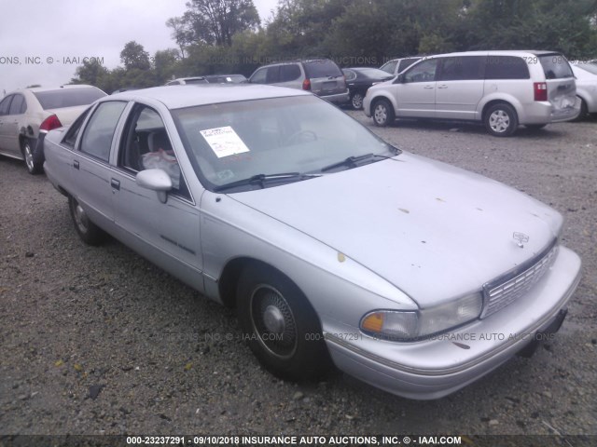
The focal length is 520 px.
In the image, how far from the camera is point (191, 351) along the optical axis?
330 cm

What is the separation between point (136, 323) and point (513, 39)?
781 inches

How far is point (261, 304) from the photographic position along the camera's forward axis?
293 centimetres

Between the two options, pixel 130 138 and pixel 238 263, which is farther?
pixel 130 138

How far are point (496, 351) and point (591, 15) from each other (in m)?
20.9

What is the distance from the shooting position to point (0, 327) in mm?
3705

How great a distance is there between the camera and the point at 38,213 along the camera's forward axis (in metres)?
6.41

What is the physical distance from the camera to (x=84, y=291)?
13.7 feet

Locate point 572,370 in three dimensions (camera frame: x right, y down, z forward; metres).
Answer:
(1.54, 0.82, 2.94)

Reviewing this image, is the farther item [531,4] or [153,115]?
[531,4]

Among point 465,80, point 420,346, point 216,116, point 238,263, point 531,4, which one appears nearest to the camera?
point 420,346

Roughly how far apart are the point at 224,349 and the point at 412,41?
23.5 m

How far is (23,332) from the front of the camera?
3607 mm

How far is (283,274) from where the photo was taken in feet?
8.70

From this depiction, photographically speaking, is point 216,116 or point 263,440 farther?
point 216,116

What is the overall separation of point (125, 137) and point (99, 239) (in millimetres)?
1456

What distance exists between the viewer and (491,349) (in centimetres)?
234

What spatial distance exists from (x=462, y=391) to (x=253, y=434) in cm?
115

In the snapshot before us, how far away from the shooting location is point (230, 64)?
39469 mm

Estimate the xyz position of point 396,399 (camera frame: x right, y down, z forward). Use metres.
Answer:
(0.52, 0.94, 2.78)

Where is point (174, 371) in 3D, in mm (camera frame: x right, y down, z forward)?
(-734, 878, 3105)

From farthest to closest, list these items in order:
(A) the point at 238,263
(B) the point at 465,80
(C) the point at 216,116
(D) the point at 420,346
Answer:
(B) the point at 465,80
(C) the point at 216,116
(A) the point at 238,263
(D) the point at 420,346

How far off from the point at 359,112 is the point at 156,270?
12433 mm
